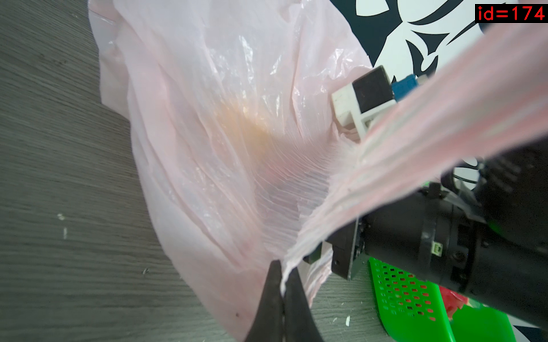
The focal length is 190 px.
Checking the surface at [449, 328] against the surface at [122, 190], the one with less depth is the surface at [122, 190].
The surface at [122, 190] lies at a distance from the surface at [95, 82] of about 4 in.
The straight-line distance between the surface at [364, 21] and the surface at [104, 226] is 27 in.
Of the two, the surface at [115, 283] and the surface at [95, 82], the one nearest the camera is the surface at [115, 283].
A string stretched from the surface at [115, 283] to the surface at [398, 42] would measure 31 in.
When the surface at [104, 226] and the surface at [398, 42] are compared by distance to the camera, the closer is the surface at [104, 226].
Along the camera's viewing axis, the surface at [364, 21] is 21 in out.
